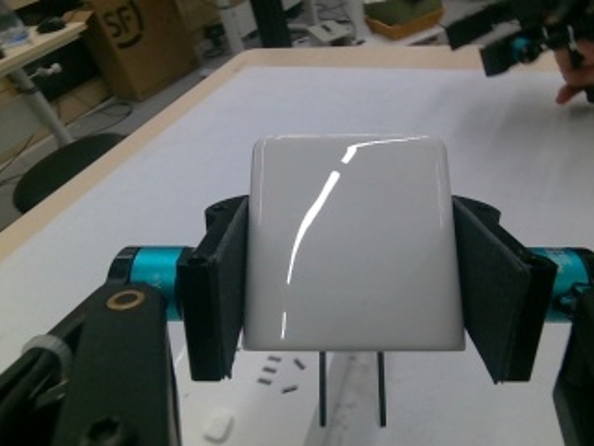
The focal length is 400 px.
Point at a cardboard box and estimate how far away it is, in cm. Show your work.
Location: (136, 38)
Edges: (95, 59), (183, 22)
Span in the image = √((183 − 95)² + (59 − 22)²) = 95 px
Real span ≈ 58.5 cm
Distance = focal length × real span ÷ span in the image = 400 × 58.5 ÷ 95 = 246.3 cm
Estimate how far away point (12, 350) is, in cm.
29.6
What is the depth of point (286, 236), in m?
0.082
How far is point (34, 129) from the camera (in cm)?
168.4
